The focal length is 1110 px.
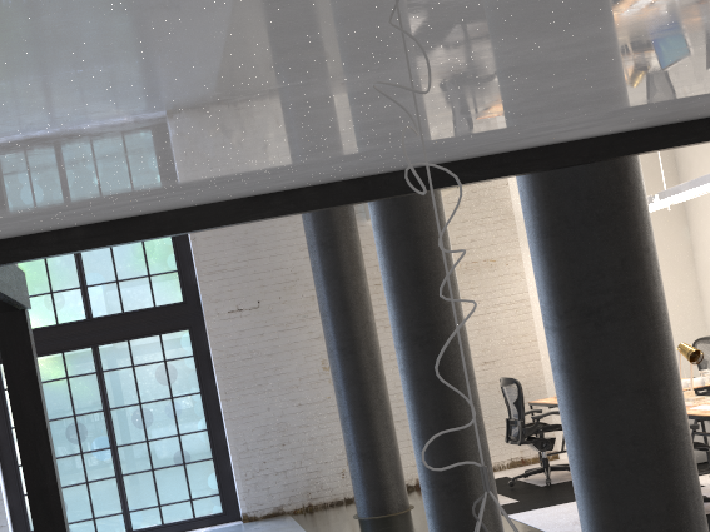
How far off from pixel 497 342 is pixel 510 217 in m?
1.41

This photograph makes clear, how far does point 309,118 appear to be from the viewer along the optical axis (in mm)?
2713

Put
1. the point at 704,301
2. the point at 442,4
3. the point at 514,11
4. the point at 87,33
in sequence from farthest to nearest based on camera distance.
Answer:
1. the point at 704,301
2. the point at 514,11
3. the point at 442,4
4. the point at 87,33

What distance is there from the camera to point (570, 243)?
4.82m

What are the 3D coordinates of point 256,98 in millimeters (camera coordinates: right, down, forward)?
(-212, -356, 2392)

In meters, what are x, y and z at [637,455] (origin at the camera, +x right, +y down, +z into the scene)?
(1.18, 0.80, 4.73)

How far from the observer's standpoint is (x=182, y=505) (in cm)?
1206

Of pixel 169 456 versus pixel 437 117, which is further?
pixel 169 456

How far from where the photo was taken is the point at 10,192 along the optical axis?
2860 mm

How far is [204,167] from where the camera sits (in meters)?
3.07

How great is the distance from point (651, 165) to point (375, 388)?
4.51 metres

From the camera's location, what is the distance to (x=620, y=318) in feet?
15.6

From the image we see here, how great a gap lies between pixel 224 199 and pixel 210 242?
8.43m

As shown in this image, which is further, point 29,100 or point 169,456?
point 169,456

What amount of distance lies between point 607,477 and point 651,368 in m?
0.50

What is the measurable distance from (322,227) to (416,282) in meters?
3.21

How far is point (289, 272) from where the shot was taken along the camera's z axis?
12213 mm

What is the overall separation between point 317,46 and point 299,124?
674 millimetres

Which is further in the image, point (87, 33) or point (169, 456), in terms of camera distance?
point (169, 456)

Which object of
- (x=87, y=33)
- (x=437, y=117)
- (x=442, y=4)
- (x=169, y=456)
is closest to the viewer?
(x=87, y=33)

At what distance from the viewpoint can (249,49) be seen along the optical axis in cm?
201

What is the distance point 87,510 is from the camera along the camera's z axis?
11.9 m

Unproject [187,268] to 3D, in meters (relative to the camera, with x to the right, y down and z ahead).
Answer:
(-1.86, 0.02, 12.27)
